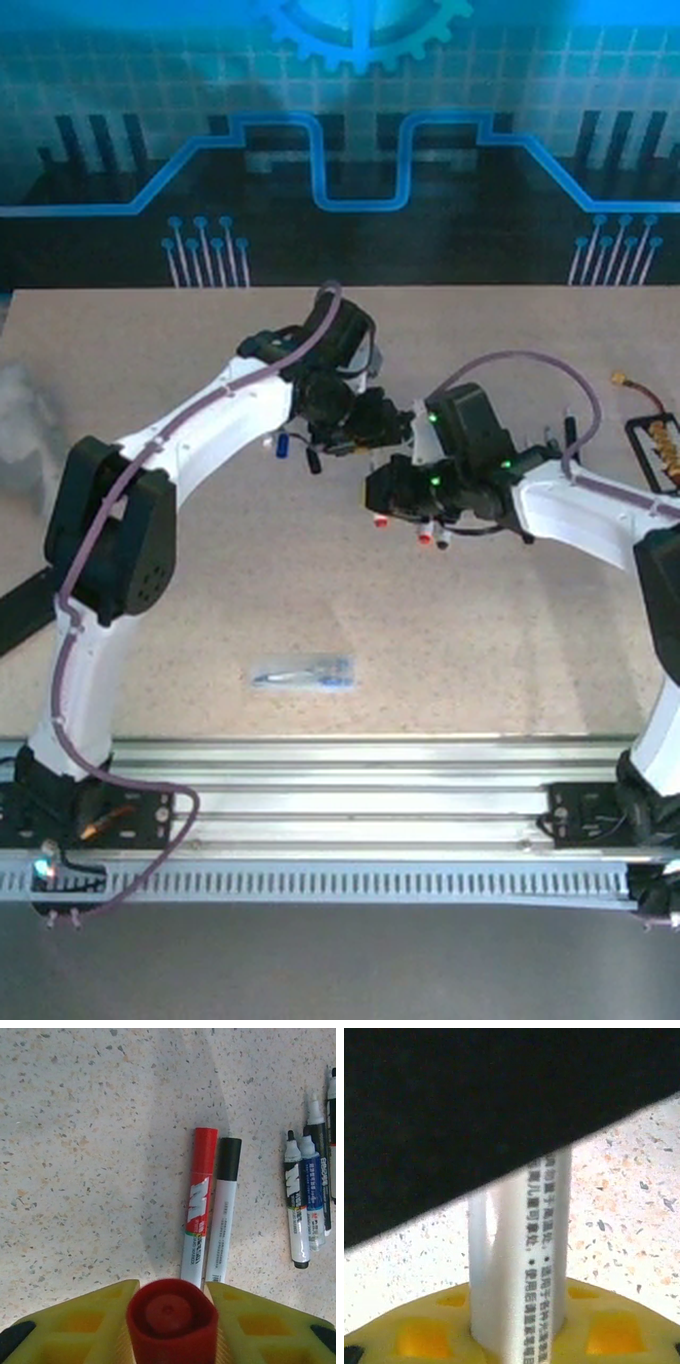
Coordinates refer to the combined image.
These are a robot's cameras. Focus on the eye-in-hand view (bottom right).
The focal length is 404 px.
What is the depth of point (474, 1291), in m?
0.07
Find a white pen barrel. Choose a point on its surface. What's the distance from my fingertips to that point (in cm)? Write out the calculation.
Where the fingertips would meet: pixel (518, 1299), depth ≈ 9.3 cm
White pen barrel: pixel (521, 1229), depth ≈ 6.1 cm
Forward = object depth - fingertip depth = 6.1 - 9.3 = -3.2 cm
Right of the fingertips ≈ 0.0 cm
Down from the fingertips ≈ -2.3 cm
Distance = sqrt(forward^2 + right^2 + down^2) = sqrt((-3.2)^2 + 0.0^2 + (-2.3)^2) = 3.9 cm
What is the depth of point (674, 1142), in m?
0.16
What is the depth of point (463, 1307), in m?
0.07
